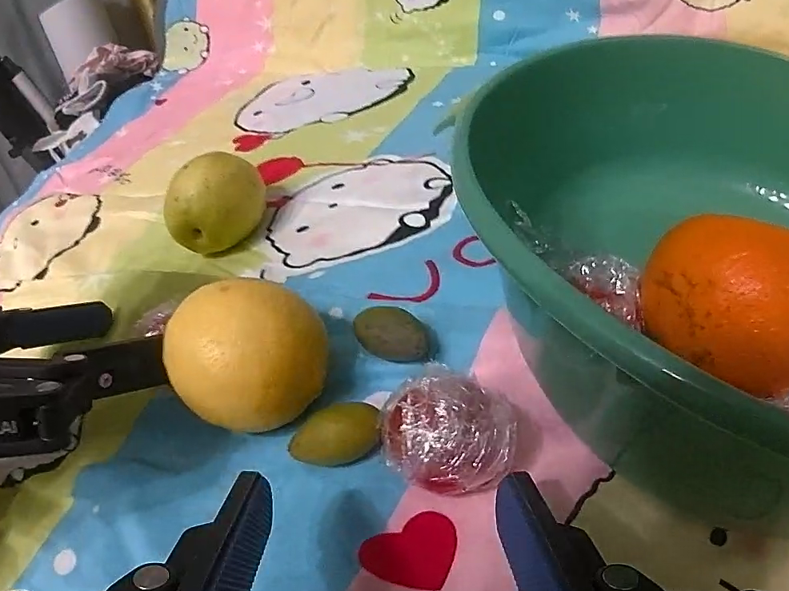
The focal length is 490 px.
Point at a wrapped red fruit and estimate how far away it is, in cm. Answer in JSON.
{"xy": [448, 433], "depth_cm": 12.6}
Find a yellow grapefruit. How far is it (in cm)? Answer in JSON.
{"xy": [246, 354], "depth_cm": 14.5}
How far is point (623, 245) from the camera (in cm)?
18.5
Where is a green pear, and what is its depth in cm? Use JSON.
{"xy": [214, 201], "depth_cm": 23.1}
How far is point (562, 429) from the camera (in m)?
0.144
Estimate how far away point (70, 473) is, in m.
0.175
